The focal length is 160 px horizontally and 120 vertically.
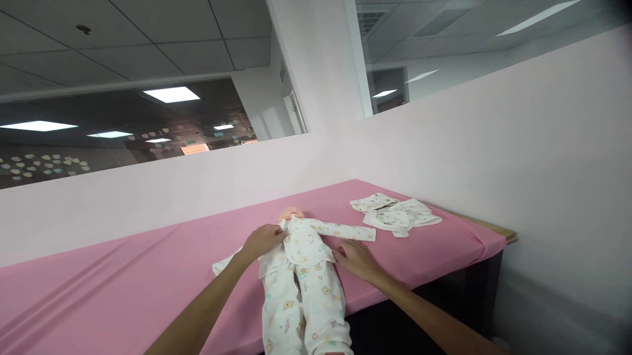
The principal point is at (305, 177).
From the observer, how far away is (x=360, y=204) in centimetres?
64.1

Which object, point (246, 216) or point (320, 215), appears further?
point (246, 216)

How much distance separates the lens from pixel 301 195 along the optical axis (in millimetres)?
1000

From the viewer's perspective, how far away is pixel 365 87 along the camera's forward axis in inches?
31.10

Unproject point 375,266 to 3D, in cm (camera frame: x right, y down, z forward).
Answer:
(15.4, 26.0, 34.6)

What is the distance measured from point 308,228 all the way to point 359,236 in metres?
0.164

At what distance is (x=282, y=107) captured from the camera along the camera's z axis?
204.3 cm

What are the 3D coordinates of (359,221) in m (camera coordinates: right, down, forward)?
(0.203, 0.223, 0.593)

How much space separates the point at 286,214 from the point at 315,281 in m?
0.288

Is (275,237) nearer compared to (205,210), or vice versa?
(275,237)

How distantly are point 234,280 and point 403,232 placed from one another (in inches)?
18.60

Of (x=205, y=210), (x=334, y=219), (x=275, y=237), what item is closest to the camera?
(x=275, y=237)

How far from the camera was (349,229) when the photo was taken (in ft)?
1.656

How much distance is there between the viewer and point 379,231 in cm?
50.1

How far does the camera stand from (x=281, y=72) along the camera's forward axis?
66.22 inches

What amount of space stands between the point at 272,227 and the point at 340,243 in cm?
19.3

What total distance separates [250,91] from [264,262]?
247.7 centimetres

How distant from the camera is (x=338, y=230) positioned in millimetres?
508

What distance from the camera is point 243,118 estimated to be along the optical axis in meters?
4.427

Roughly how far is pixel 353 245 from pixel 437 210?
0.389 m

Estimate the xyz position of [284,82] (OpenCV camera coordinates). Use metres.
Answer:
(-0.238, -1.412, 1.764)

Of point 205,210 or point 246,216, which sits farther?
point 205,210

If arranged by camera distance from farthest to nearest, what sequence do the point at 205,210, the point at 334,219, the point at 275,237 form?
the point at 205,210
the point at 334,219
the point at 275,237
